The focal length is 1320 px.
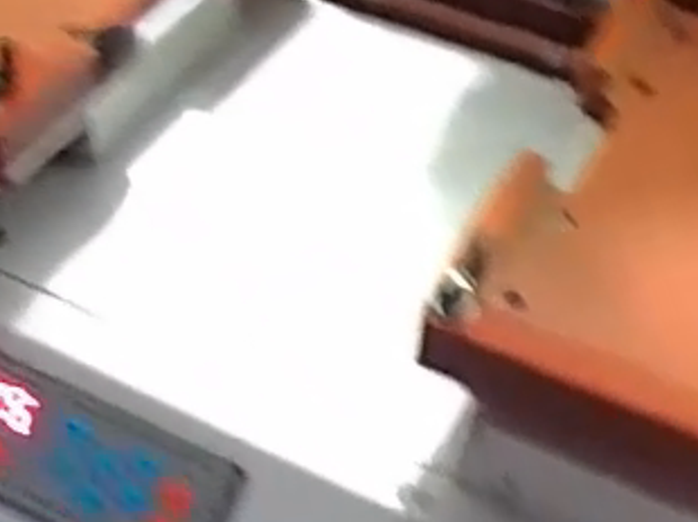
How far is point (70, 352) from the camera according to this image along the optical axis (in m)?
0.427

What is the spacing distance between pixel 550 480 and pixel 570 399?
0.141 feet

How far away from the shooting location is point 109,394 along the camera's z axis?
0.419 m

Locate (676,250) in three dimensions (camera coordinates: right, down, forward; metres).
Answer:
(0.101, -0.003, 0.406)

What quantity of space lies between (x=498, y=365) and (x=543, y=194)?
77 mm

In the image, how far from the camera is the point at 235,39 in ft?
1.788

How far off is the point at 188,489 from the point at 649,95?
0.212m

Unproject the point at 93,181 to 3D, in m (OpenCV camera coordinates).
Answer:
(-0.093, -0.029, 0.480)

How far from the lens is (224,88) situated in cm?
54.4

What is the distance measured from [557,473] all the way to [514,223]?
77mm

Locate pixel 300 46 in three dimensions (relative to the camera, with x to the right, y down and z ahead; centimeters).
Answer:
(-2.1, -9.3, 56.8)

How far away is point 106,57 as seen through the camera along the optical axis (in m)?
0.445

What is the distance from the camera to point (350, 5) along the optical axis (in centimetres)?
58.1

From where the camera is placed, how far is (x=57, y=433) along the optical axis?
419 mm

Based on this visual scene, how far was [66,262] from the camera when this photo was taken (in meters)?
0.452

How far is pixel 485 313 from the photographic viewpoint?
0.362 m
